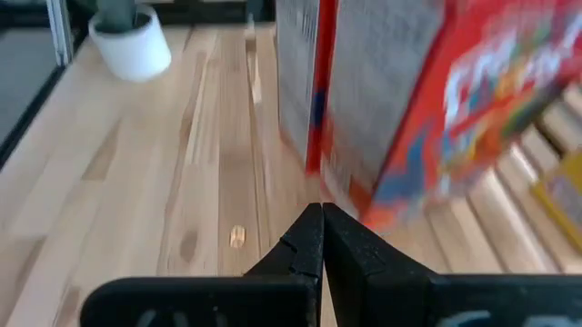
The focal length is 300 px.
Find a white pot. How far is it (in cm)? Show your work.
Pixel: (134, 50)
Edge pixels: (102, 54), (162, 32)
Size in pixels = sqrt((162 - 102)**2 + (54 - 32)**2) = 64 px
True size ~ 9.4 cm
Depth = focal length * true size / size in pixels = 300 * 9.4 / 64 = 44.1 cm
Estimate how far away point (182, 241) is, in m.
0.319
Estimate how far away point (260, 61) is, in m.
0.233
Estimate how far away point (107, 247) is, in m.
0.313
